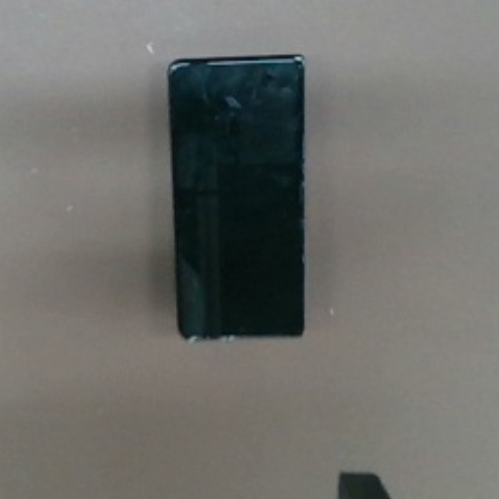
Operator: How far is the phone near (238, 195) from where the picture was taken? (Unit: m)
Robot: about 0.427 m
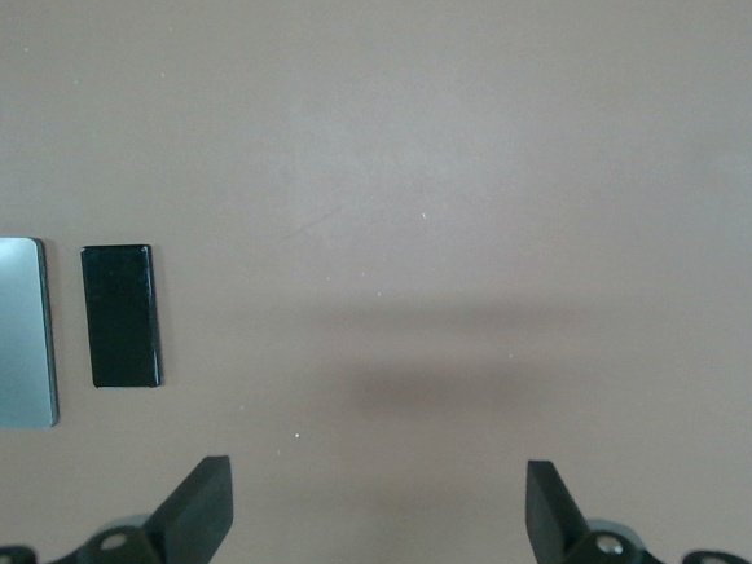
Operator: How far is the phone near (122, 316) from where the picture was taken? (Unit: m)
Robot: about 0.541 m
